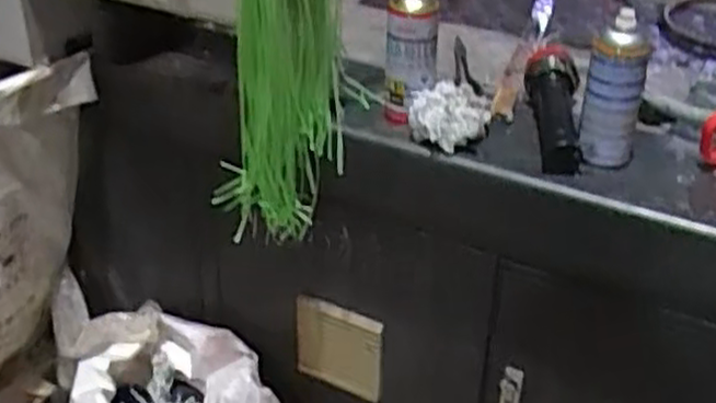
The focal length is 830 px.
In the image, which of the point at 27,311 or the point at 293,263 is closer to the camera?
the point at 293,263

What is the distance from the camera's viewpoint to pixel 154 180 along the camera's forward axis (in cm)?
132.3

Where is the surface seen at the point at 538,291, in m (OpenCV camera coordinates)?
(0.226, 0.113, 1.033)

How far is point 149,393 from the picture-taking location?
1.421 metres

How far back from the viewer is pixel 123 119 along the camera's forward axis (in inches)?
49.88

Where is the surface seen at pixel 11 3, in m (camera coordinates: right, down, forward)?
(-0.514, -0.294, 1.241)

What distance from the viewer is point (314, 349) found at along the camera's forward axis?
1.314m

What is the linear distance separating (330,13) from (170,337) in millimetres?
646

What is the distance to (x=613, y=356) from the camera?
1.046 meters

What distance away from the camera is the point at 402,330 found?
48.50 inches

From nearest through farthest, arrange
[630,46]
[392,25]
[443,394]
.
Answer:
[630,46] → [392,25] → [443,394]

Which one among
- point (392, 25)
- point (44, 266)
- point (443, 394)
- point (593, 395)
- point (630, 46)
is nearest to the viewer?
point (630, 46)

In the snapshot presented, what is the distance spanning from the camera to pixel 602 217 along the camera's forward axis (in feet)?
2.957

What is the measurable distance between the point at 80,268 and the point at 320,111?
0.719 metres

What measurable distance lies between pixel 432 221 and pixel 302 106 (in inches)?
9.08

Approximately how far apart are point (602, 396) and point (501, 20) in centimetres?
69.3

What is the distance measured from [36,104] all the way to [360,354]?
1.985 feet

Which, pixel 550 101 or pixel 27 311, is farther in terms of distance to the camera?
pixel 27 311

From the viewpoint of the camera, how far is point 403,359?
4.134 ft

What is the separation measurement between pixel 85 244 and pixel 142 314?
21.1cm

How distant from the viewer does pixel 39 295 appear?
1.429m

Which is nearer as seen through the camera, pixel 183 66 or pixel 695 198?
pixel 695 198

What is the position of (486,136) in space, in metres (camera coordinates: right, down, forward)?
(0.164, -0.083, 1.044)
